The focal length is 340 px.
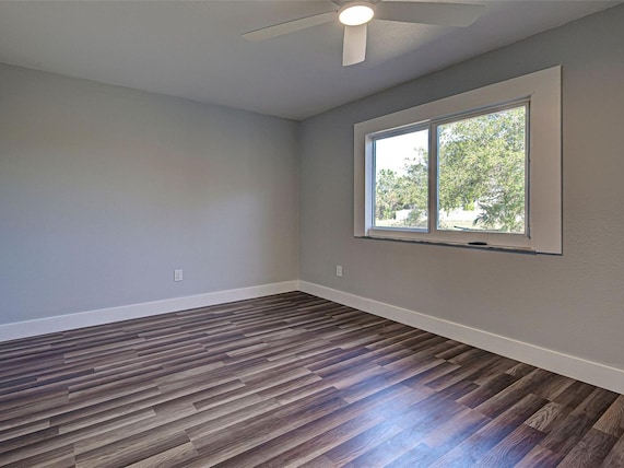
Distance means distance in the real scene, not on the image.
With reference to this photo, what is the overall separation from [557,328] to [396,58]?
2.29m

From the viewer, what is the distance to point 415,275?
3106 mm

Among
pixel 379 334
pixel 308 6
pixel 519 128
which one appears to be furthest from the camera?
pixel 379 334

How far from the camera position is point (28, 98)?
9.67ft

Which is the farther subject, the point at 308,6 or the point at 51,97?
the point at 51,97

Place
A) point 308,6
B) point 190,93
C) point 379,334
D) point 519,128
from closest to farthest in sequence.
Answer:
point 308,6 → point 519,128 → point 379,334 → point 190,93

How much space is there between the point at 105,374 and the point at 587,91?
11.8ft

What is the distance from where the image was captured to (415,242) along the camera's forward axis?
3104 millimetres

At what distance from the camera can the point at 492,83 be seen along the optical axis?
8.19 feet

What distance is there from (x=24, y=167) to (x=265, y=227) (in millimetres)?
2356

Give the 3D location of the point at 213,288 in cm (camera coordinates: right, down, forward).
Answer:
(-114, 63, 395)

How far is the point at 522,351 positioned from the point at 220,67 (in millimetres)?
3244

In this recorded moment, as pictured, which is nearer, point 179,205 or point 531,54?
point 531,54

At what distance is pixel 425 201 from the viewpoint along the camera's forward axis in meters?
3.08

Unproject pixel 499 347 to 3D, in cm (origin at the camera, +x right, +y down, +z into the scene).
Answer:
(142, 85, 249)

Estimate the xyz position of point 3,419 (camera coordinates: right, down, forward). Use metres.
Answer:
(-1.60, 0.97, 1.82)

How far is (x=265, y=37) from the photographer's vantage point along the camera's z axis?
192cm

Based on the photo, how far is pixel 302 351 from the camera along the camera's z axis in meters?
2.62

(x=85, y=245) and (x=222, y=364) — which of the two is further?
(x=85, y=245)

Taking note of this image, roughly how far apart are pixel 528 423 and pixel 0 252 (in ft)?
12.9

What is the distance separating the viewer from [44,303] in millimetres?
3052

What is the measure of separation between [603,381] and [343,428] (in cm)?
165

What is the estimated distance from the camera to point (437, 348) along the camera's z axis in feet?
8.66
